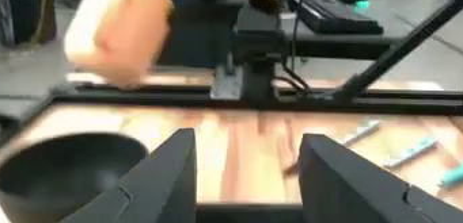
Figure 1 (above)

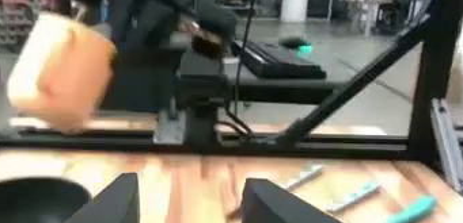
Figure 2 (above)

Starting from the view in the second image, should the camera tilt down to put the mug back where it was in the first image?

Yes.

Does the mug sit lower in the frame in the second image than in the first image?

Yes.

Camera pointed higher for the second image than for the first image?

Yes.

